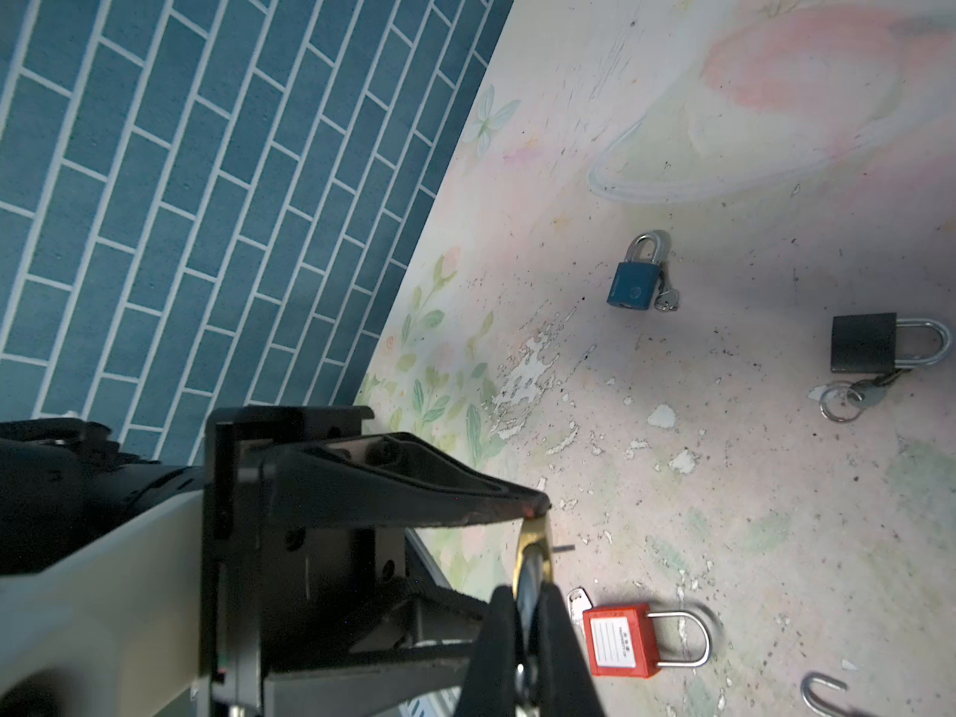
Distance from the fingertips to the black padlock at 864,352: 244 mm.
